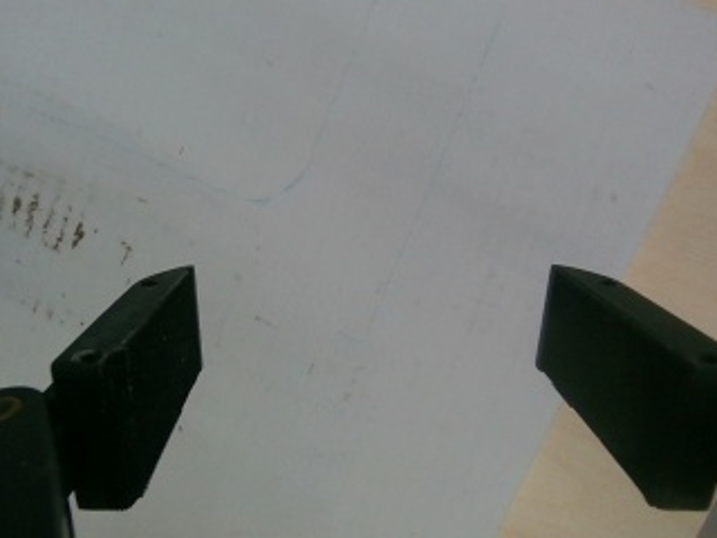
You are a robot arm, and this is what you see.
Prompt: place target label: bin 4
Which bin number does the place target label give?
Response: The label gives bin 4.

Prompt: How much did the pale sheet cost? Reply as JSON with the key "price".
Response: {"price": "can't tell from the photo"}

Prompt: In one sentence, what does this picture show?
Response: It shows a robot's open gripper above a marked, pale sheet lying on a light tan surface, with nothing held between its fingers.

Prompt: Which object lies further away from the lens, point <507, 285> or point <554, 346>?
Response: point <507, 285>

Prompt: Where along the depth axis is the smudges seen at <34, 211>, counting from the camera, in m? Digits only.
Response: 0.292

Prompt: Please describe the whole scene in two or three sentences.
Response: A pale, whitish sheet with faint blue lines and scattered brown marks covers most of the view. A light tan surface shows along the right side. Two dark gripper fingers reach in from the left and right edges.

